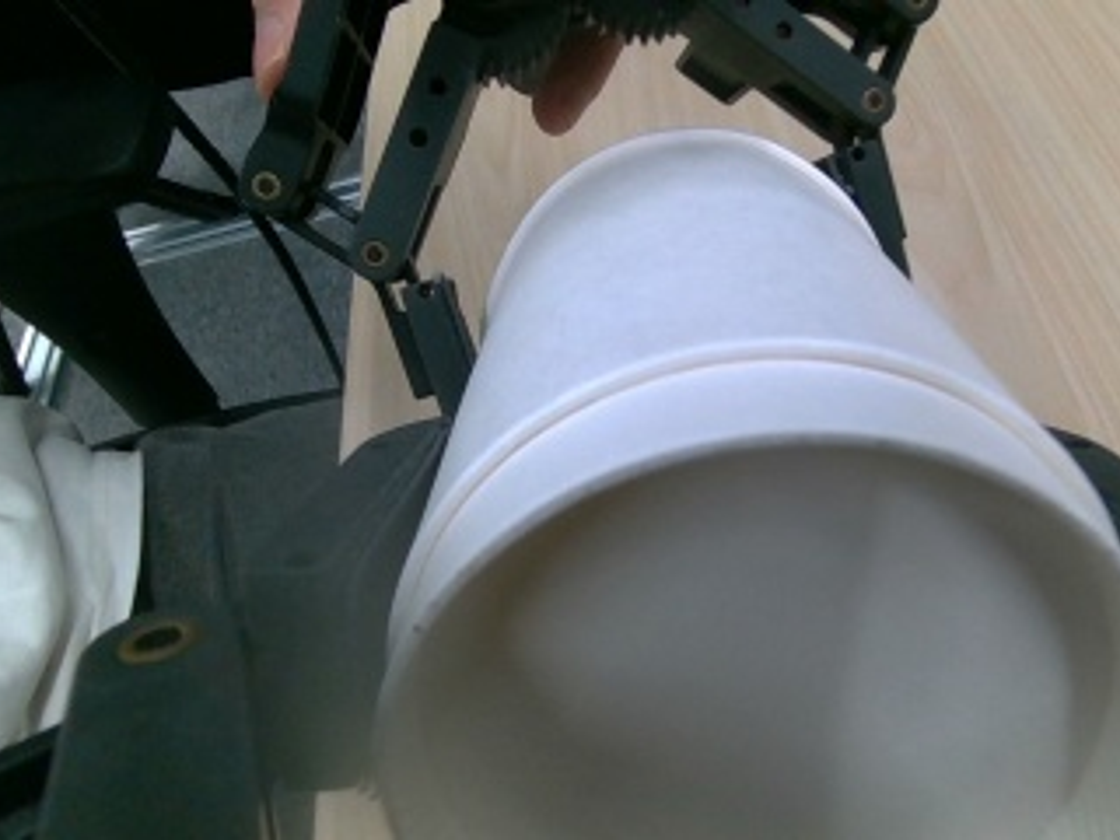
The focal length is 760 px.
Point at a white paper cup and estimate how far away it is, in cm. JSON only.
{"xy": [778, 614], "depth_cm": 7.0}
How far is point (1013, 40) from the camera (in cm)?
35.8
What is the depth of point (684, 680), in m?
0.07
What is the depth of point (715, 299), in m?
0.07
